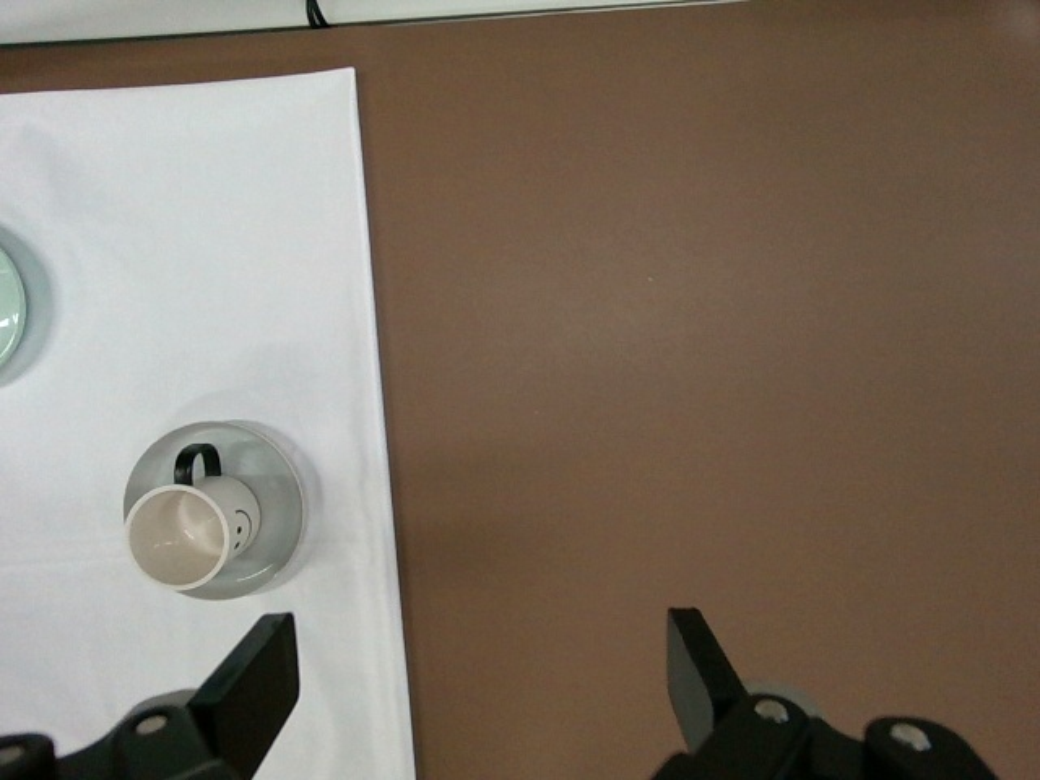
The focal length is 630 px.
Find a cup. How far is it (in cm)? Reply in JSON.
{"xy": [189, 527], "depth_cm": 65.0}
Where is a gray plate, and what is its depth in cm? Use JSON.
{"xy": [251, 459], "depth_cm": 64.5}
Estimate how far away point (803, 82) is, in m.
0.638
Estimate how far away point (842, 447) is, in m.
0.653
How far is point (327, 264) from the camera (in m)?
0.646
